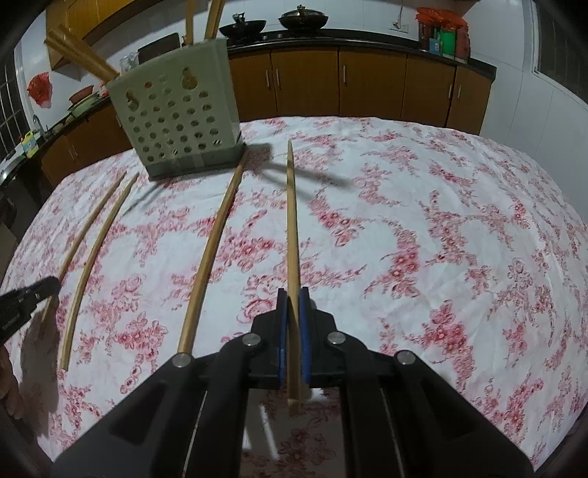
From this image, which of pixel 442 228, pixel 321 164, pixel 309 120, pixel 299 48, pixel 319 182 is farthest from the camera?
pixel 299 48

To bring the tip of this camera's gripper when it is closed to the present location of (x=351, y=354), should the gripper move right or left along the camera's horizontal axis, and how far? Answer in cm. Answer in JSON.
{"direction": "right", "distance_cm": 2.0}

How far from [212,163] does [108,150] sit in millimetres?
1877

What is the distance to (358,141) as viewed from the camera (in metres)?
0.26

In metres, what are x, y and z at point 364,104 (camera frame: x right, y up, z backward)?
(0.444, 0.833, -1.165)

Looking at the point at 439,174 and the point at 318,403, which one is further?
the point at 439,174

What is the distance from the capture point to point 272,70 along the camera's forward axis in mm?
1016

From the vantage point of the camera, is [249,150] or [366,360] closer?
[366,360]

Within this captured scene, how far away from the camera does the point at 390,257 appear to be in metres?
0.15

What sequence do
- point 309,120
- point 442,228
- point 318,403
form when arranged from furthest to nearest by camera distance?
1. point 309,120
2. point 442,228
3. point 318,403

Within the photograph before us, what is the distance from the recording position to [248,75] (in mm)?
1029

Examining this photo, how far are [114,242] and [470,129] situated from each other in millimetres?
2000

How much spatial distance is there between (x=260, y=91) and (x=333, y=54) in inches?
19.13

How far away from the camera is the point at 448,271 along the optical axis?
13.4 cm

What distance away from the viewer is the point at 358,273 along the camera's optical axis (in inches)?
5.60

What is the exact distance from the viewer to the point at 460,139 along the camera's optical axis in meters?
0.29

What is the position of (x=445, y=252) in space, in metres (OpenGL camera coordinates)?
(0.118, -0.009, -0.145)

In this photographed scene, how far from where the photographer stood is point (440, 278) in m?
0.13

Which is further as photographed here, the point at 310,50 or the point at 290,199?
the point at 310,50

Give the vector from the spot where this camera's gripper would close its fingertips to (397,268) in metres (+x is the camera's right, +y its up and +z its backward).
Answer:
(0.070, 0.017, -0.012)

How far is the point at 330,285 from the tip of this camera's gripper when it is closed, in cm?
2.6

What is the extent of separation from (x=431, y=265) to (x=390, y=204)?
0.221ft

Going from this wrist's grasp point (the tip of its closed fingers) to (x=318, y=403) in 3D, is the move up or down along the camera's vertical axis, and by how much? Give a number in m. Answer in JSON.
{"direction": "down", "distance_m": 0.048}

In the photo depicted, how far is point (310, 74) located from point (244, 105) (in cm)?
43.7

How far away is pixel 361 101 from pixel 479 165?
1.18m

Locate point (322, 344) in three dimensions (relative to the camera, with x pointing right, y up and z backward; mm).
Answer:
(12, -40, -79)

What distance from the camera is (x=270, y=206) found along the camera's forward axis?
190 millimetres
